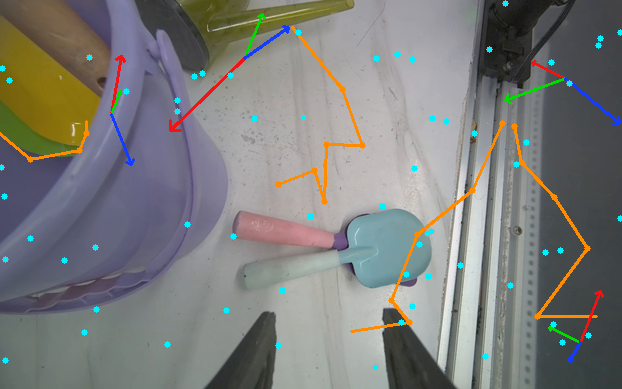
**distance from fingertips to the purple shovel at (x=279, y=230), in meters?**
0.121 metres

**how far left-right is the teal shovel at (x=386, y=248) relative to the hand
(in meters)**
Right 0.069 metres

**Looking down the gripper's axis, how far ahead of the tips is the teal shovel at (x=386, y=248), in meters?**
0.120 metres

